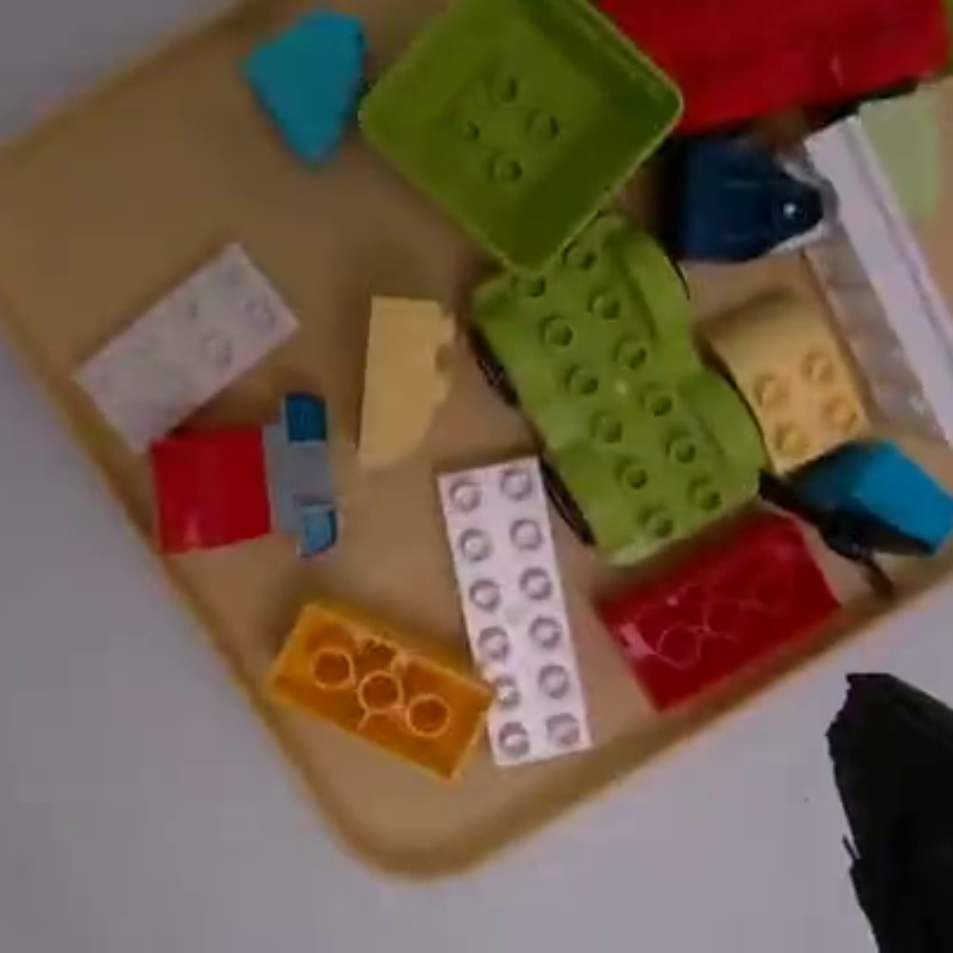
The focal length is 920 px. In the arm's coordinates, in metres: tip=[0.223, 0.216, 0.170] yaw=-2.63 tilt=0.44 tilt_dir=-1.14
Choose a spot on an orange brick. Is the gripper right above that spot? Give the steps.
Orange brick: pixel (380, 690)
Going straight down, the gripper lands at: (372, 496)
Gap right in the image ≈ 0.001 m
Gap up in the image ≈ -0.057 m
Image right, in the arm's axes = (cos(yaw), sin(yaw)) = (cos(-2.63), sin(-2.63)) = (-0.872, -0.490)
Image up, in the arm's axes = (-sin(yaw), cos(yaw)) = (0.490, -0.872)
Move = gap right × image right + gap up × image up = 0.001 × (-0.872, -0.490) + (-0.057) × (0.490, -0.872) = (-0.029, 0.049) m
Goal = tip + move = (0.223, 0.216) + (-0.029, 0.049) = (0.194, 0.265) m
Length of the move = √((-0.029)² + 0.049²) = 0.057 m
Lined up (within 0.02 m)? 0.057 ≥ 0.02, so no
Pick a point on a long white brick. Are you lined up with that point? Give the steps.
Long white brick: pixel (514, 612)
Going straight down, the gripper lands at: (372, 496)
Gap right in the image ≈ 0.043 m
Gap up in the image ≈ -0.036 m
Image right, in the arm's axes = (cos(yaw), sin(yaw)) = (cos(-2.63), sin(-2.63)) = (-0.872, -0.490)
Image up, in the arm's axes = (-sin(yaw), cos(yaw)) = (0.490, -0.872)
Move = gap right × image right + gap up × image up = 0.043 × (-0.872, -0.490) + (-0.036) × (0.490, -0.872) = (-0.055, 0.010) m
Goal = tip + move = (0.223, 0.216) + (-0.055, 0.010) = (0.168, 0.226) m
Length of the move = √((-0.055)² + 0.010²) = 0.056 m
Lined up (within 0.02 m)? 0.056 ≥ 0.02, so no
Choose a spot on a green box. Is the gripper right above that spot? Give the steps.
Green box: pixel (518, 111)
Going straight down, the gripper lands at: (372, 496)
Gap right in the image ≈ 0.041 m
Gap up in the image ≈ 0.112 m
Image right, in the arm's axes = (cos(yaw), sin(yaw)) = (cos(-2.63), sin(-2.63)) = (-0.872, -0.490)
Image up, in the arm's axes = (-sin(yaw), cos(yaw)) = (0.490, -0.872)
Move = gap right × image right + gap up × image up = 0.041 × (-0.872, -0.490) + 0.112 × (0.490, -0.872) = (0.019, -0.118) m
Goal = tip + move = (0.223, 0.216) + (0.019, -0.118) = (0.242, 0.098) m
Length of the move = √(0.019² + (-0.118)²) = 0.120 m
Lined up (within 0.02 m)? 0.120 ≥ 0.02, so no
